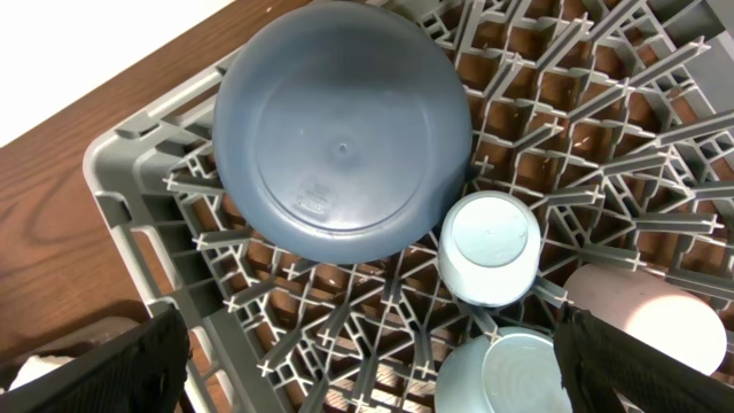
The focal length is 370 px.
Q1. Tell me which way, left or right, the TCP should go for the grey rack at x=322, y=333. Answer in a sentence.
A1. The side of the gripper that the grey rack at x=322, y=333 is on is the left.

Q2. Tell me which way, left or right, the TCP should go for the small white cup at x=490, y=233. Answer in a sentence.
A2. The side of the gripper that the small white cup at x=490, y=233 is on is the right.

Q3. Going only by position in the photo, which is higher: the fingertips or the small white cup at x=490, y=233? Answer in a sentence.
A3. In the photo, the small white cup at x=490, y=233 appears higher than the fingertips.

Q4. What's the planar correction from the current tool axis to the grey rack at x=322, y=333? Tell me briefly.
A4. Move the gripper 4 centimetres left and 16 centimetres down.

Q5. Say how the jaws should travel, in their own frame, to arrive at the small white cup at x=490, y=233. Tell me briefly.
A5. You'd move 8 centimetres right, 4 centimetres down and 13 centimetres forward.

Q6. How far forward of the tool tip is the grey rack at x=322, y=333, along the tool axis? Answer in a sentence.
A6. Along the gripper's pointing direction, the grey rack at x=322, y=333 lies ahead of the fingertips by 17 centimetres.

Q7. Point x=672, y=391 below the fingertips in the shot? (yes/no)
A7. Yes.

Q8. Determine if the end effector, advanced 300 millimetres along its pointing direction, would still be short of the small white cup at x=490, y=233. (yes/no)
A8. no

